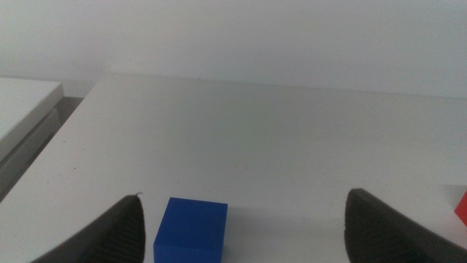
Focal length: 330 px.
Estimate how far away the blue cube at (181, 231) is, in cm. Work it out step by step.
Actual span ≈ 5.0 cm
Endpoints: (158, 229), (223, 237)
Apparent span = sqrt((223 - 158)^2 + (237 - 229)^2) = 65 px
Distance = focal length * actual span / apparent span = 330 * 5.0 / 65 = 25.4 cm
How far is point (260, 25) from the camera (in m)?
0.569
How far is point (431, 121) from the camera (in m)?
0.549
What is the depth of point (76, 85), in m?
0.638
